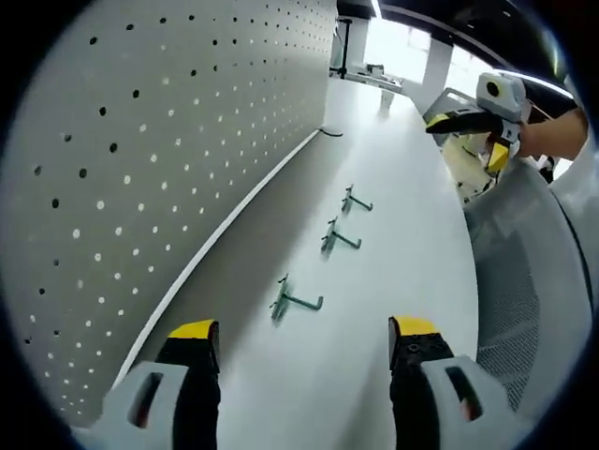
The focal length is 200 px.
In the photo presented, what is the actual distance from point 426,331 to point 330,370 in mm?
101

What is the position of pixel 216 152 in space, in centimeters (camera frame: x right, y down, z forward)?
(-8.3, -7.5, 17.0)

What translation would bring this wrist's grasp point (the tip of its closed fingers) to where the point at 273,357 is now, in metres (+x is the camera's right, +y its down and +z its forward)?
(-0.022, 0.060, 0.020)

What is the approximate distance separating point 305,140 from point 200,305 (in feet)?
1.16

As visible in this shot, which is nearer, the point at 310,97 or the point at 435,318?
the point at 435,318

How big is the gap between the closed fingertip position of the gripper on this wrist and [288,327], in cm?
5.6

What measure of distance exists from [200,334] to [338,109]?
0.74 meters

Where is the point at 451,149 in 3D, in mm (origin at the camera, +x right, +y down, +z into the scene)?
(2714, -1447, 2630)

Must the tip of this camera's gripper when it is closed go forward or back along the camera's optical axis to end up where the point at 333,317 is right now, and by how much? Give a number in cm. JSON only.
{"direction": "forward", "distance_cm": 4.8}

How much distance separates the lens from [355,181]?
1.030ft

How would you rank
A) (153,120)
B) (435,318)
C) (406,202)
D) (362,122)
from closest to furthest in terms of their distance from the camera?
(153,120) → (435,318) → (406,202) → (362,122)

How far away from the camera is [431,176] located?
0.36m

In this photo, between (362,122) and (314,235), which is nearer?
(314,235)

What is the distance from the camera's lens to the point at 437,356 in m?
0.06

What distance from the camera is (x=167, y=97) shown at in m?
0.09

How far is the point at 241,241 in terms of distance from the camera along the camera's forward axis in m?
0.22

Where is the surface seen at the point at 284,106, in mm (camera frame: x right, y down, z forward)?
(-27, -179, 249)

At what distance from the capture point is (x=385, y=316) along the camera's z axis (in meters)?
0.17

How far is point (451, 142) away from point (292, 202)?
444.9 cm

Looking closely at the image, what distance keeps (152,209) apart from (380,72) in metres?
4.16

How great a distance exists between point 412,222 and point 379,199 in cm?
6.3

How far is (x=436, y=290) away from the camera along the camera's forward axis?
0.19 m

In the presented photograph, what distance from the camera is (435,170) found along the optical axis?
0.39 metres

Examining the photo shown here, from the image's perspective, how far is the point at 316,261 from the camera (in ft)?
0.69

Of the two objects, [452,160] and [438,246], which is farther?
[452,160]

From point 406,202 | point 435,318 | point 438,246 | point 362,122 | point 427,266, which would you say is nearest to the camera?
point 435,318

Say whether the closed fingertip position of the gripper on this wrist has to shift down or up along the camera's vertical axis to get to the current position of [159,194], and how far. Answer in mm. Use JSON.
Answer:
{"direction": "up", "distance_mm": 77}
